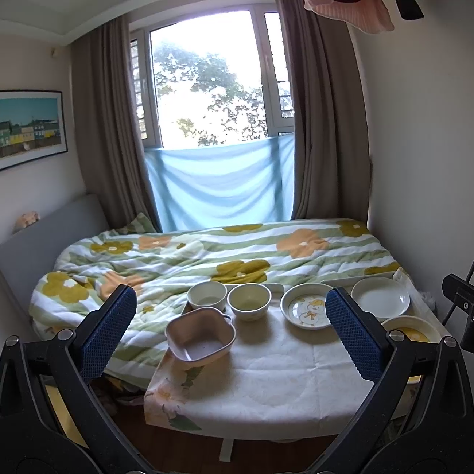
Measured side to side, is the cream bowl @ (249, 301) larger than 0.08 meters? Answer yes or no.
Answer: Yes
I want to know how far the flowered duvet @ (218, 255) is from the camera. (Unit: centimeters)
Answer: Close to 121.7 centimeters.
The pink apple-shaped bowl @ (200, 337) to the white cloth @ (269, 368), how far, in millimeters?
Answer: It comes to 190 millimeters.
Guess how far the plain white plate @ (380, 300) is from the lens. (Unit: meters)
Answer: Roughly 0.499 meters from the viewpoint.
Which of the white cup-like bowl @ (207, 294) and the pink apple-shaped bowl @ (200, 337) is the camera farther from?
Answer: That's the white cup-like bowl.
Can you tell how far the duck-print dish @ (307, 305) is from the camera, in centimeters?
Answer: The camera is 55.0 centimeters from the duck-print dish @ (307, 305).
